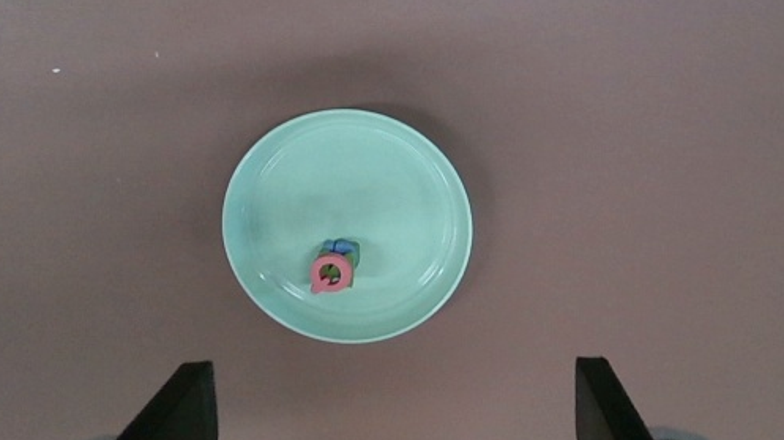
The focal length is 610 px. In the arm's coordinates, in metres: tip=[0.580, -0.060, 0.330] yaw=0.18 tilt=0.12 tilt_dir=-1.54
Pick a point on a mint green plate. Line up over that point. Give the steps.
Mint green plate: pixel (343, 172)
Where the gripper would land: (424, 134)
Gap right in the picture: about -0.065 m
Gap up in the picture: about -0.036 m
Picture right, in the arm's axes = (cos(yaw), sin(yaw)) = (cos(0.18), sin(0.18)) = (0.984, 0.179)
Picture up, in the arm's axes = (-sin(yaw), cos(yaw)) = (-0.179, 0.984)
Move = gap right * picture right + gap up * picture up = -0.065 * (0.984, 0.179) + (-0.036) * (-0.179, 0.984) = (-0.058, -0.047) m
New position = tip + move = (0.580, -0.060) + (-0.058, -0.047) = (0.522, -0.107) m
Length of the move = sqrt((-0.058)^2 + (-0.047)^2) = 0.075 m
Already lined up (within 0.02 m)? 0.075 >= 0.02, so no
